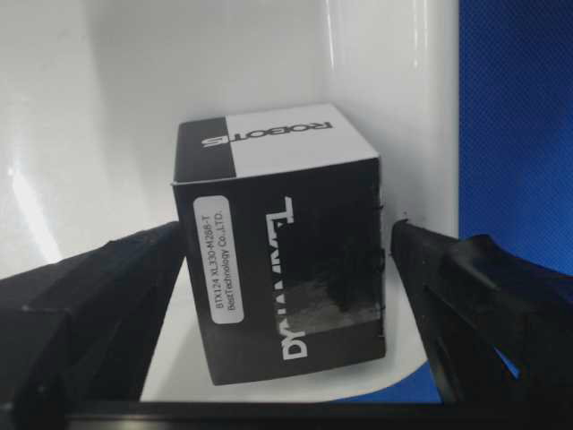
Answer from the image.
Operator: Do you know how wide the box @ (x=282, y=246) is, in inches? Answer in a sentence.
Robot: To grasp the box @ (x=282, y=246), the gripper must open about 1.8in.
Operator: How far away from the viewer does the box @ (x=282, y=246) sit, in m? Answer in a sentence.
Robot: The depth of the box @ (x=282, y=246) is 0.135m.
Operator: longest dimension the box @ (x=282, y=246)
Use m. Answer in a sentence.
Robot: The object referred to as the box @ (x=282, y=246) is roughly 0.076m long.
